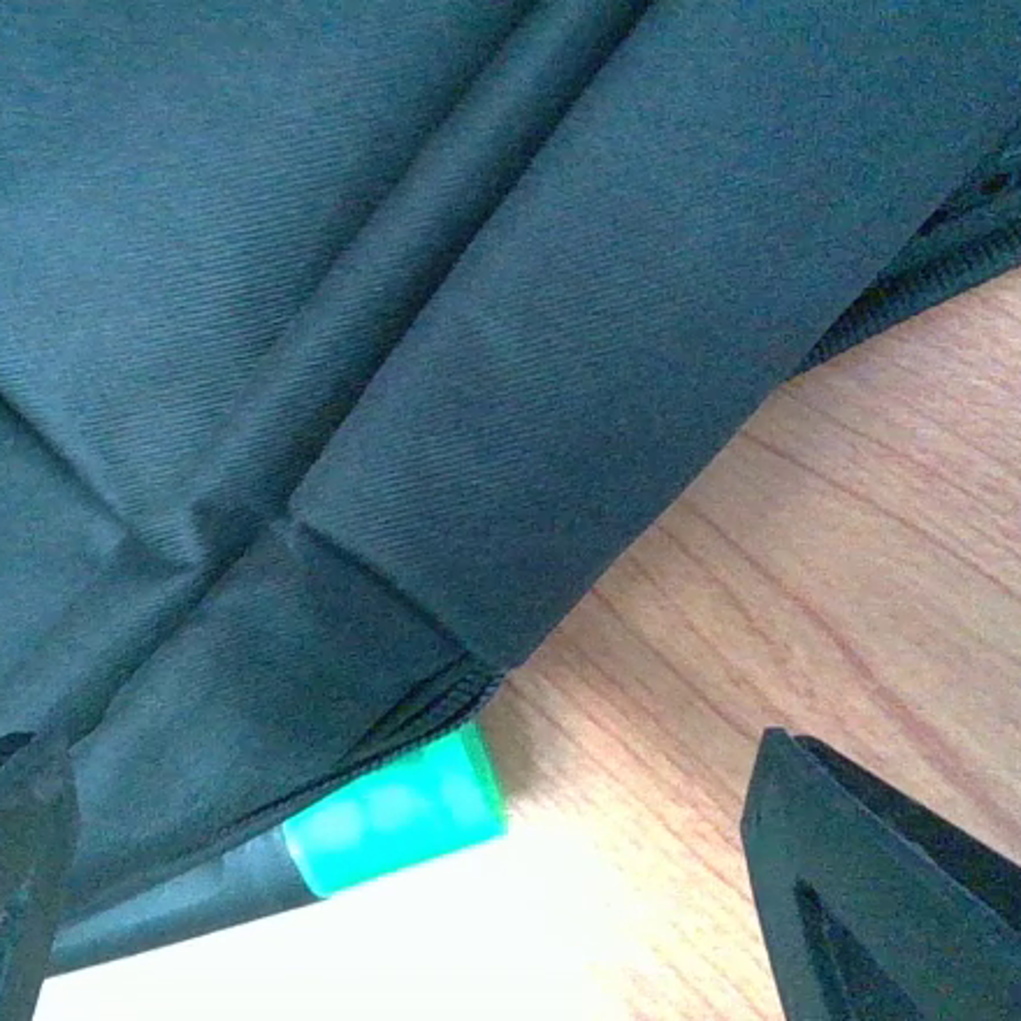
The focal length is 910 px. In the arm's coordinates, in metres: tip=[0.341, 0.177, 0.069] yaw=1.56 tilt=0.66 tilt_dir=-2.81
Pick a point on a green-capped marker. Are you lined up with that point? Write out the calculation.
Green-capped marker: pixel (430, 801)
Going straight down, the gripper lands at: (499, 721)
Offset right in the image ≈ -0.006 m
Offset up in the image ≈ -0.008 m
Image right, in the arm's axes = (cos(yaw), sin(yaw)) = (cos(1.56), sin(1.56)) = (0.011, 1.000)
Image up, in the arm's axes = (-sin(yaw), cos(yaw)) = (-1.000, 0.011)
Move = offset right × image right + offset up × image up = -0.006 × (0.011, 1.000) + (-0.008) × (-1.000, 0.011) = (0.008, -0.006) m
Goal = tip + move = (0.341, 0.177) + (0.008, -0.006) = (0.349, 0.171) m
Length of the move = √(0.008² + (-0.006)²) = 0.010 m
Lined up (within 0.02 m)? 0.010 < 0.02, so yes
